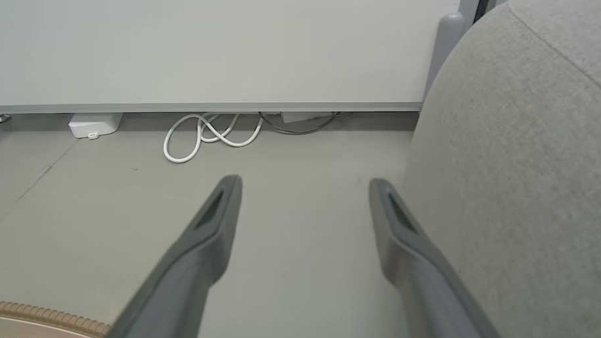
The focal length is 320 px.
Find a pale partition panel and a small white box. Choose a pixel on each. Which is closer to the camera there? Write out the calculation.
Pale partition panel: at (185, 14), depth ≈ 52.8 cm
Small white box: at (95, 125), depth ≈ 70.0 cm
Comparison: 52.8 < 70.0
Answer: pale partition panel
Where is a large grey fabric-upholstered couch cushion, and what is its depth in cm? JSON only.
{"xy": [581, 199], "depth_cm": 12.2}
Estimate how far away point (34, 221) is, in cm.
53.2
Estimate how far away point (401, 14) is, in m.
0.511
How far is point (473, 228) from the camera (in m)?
0.187
